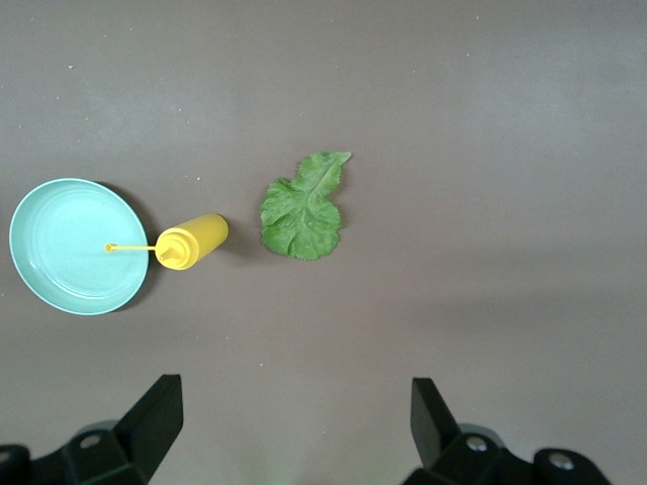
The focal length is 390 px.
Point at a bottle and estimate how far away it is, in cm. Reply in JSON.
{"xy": [193, 240], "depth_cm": 42.9}
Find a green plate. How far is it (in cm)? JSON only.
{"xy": [76, 245], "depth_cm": 56.9}
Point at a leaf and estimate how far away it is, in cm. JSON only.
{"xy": [303, 208], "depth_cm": 54.4}
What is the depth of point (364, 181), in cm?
54.7
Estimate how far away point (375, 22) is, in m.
0.51
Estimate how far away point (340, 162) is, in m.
0.54
